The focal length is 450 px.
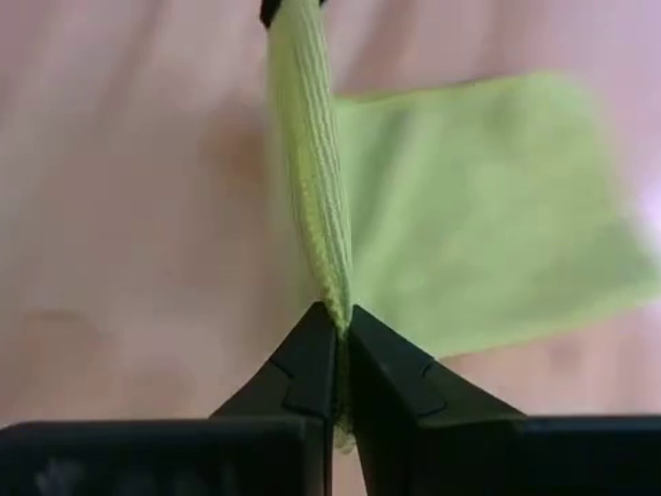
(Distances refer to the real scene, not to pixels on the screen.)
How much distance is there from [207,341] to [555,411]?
0.176 meters

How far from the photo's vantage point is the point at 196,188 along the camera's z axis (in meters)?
0.216

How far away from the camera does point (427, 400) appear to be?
63 mm

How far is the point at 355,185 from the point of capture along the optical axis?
0.770 feet

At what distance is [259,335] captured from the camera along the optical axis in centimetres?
20.6

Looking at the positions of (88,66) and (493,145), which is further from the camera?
(493,145)

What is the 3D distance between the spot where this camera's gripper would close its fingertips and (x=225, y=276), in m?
0.113

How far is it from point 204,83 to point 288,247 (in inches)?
3.84

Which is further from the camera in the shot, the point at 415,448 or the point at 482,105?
the point at 482,105

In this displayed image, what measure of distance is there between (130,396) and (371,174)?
157mm

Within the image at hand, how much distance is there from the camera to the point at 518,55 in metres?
0.280

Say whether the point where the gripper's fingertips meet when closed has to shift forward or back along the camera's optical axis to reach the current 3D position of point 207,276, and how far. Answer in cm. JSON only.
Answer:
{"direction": "forward", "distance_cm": 9.8}

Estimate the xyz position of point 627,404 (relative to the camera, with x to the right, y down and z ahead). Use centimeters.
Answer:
(15.4, 8.1, 24.0)

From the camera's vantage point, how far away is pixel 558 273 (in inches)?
9.82

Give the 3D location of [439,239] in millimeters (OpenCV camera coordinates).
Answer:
(57, -5, 239)

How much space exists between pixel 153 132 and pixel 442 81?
16.4 centimetres

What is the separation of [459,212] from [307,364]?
0.626ft

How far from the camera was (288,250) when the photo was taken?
0.219 meters

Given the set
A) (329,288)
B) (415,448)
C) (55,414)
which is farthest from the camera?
(55,414)

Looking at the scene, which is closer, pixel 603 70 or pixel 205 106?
pixel 205 106

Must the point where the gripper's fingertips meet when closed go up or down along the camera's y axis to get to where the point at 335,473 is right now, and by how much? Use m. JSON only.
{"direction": "down", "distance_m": 0.082}

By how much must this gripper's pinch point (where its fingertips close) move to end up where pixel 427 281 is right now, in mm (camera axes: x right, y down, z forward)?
(45, -2, 122)

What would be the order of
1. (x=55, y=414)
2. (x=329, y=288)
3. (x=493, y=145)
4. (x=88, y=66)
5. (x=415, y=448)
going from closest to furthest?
1. (x=415, y=448)
2. (x=329, y=288)
3. (x=55, y=414)
4. (x=88, y=66)
5. (x=493, y=145)

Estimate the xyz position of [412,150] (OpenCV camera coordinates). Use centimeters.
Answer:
(4.4, -5.3, 24.7)

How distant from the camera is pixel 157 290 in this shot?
0.201 meters

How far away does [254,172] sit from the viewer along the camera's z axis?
0.224m

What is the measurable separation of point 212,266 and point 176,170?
0.051 meters
